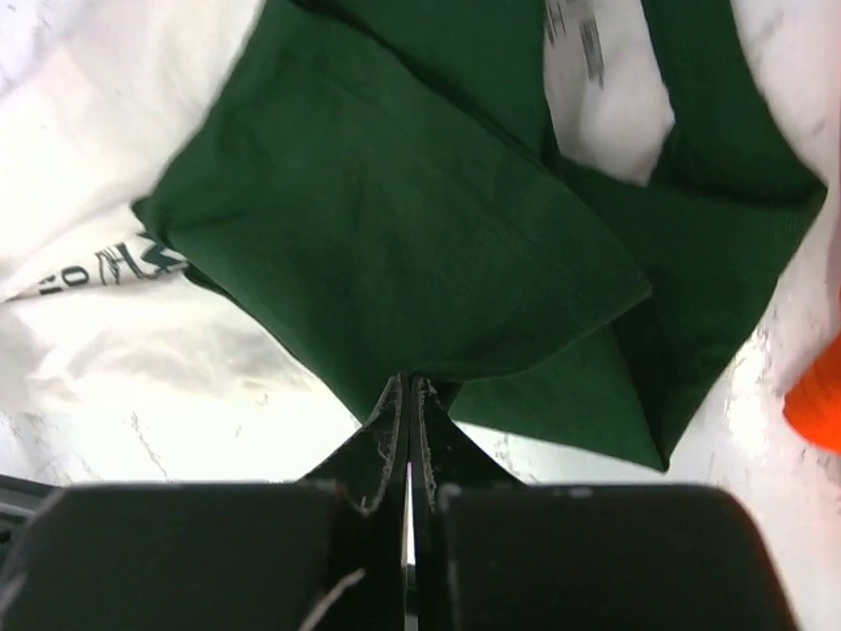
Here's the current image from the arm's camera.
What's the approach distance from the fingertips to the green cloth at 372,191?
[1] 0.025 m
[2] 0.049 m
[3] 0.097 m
3
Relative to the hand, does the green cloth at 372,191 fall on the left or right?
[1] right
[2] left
2
